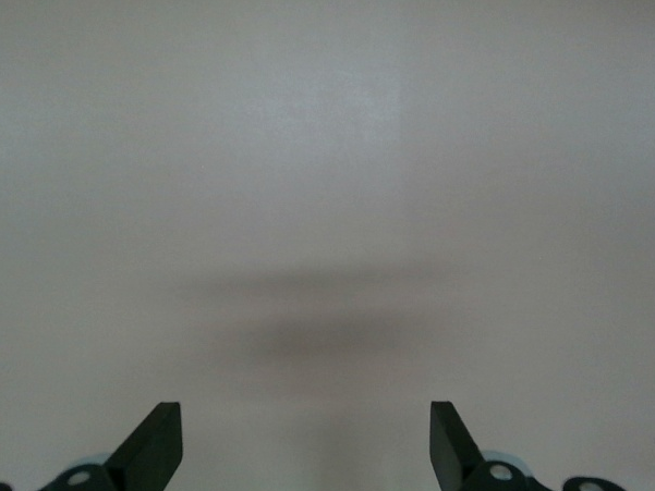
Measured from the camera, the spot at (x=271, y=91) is 56.0 centimeters away.
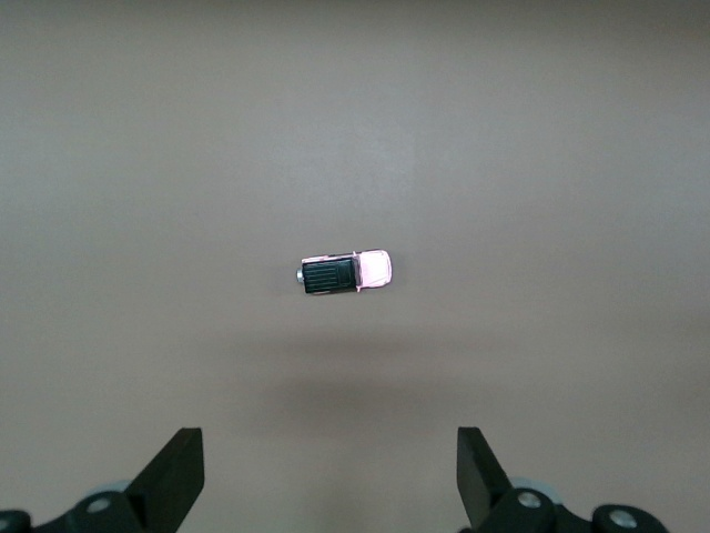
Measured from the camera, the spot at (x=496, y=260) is 62.6 centimeters away.
